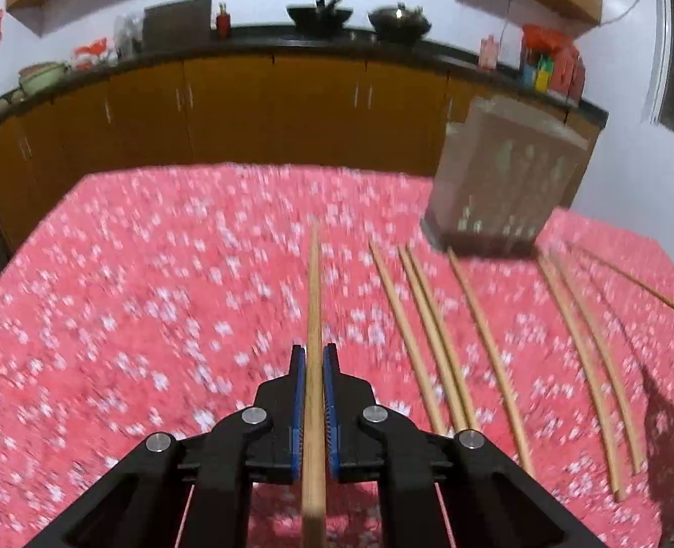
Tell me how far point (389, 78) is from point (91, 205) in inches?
49.27

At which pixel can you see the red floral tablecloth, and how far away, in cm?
(113, 326), 18.1 cm

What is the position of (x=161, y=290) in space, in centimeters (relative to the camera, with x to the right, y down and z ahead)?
(-13.5, 1.2, 21.2)

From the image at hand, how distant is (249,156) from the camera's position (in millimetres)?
1317

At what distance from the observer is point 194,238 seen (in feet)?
0.85

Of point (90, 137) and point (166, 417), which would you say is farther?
point (90, 137)

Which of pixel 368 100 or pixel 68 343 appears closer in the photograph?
pixel 68 343

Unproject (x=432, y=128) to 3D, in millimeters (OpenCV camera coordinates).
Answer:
(461, -681, 1309)

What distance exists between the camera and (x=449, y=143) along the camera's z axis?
244 millimetres

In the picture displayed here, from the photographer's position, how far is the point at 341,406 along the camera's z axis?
8.2cm

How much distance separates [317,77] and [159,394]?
129.5 cm

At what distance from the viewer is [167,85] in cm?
100.4

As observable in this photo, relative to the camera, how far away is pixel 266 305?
21.7 centimetres

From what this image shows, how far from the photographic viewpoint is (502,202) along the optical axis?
0.25 m

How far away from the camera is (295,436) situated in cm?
7.1

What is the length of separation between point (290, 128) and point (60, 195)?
1.26m

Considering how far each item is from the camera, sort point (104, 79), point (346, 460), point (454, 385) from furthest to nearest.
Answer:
point (104, 79)
point (454, 385)
point (346, 460)

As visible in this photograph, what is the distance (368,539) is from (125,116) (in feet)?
5.25
